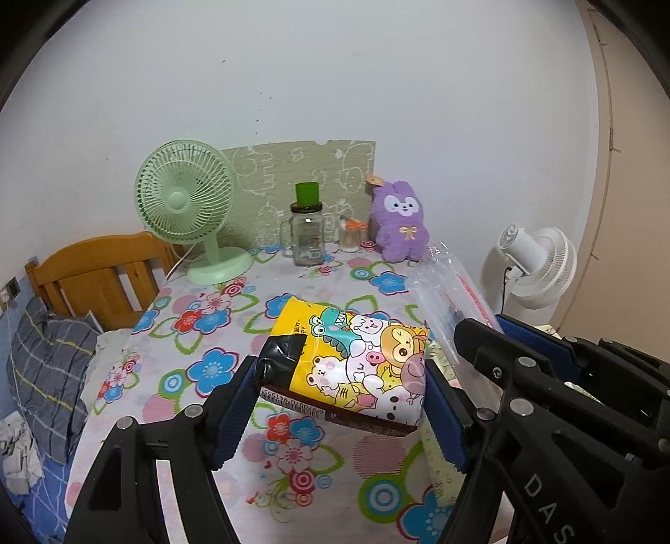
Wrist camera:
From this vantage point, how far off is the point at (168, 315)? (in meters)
The depth is 0.44 m.
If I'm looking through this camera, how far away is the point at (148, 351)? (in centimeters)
Depth: 35 cm.
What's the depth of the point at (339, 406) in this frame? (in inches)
4 in from the camera.
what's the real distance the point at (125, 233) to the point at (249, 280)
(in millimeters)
Close to 492 mm.
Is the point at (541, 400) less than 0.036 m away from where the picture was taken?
Nope
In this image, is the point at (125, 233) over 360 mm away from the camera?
Yep
